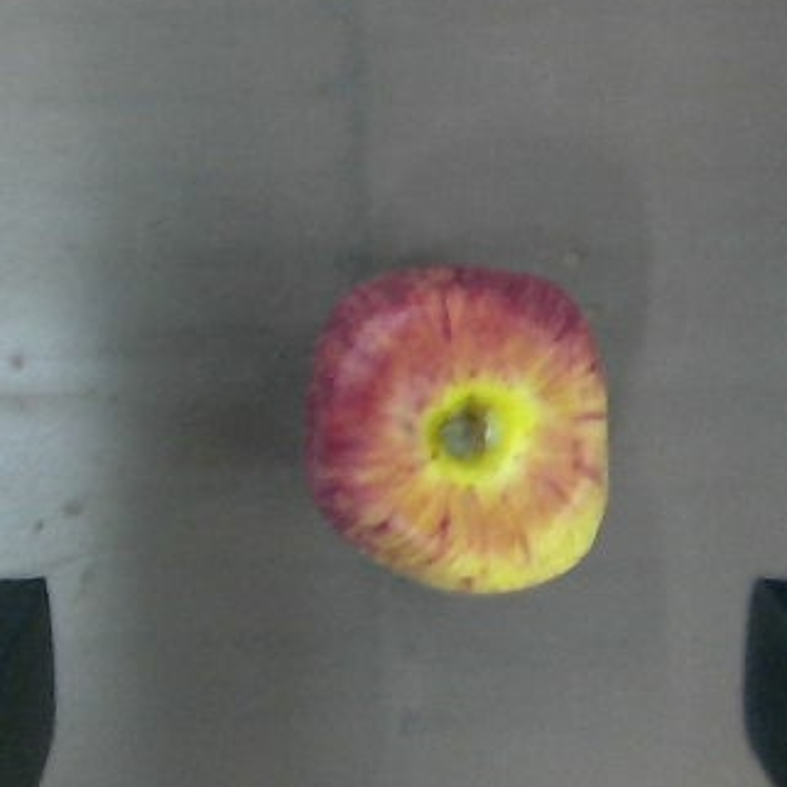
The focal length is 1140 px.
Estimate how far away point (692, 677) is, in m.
0.282
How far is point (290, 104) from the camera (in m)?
0.277
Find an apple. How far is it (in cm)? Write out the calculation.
Pixel: (457, 398)
Edges: (457, 268), (457, 589)
Apparent size = 589 - 268 = 321 px
Real size ~ 6.3 cm
Depth = focal length * real size / apparent size = 1140 * 6.3 / 321 = 22.4 cm
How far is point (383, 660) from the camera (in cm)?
28.4
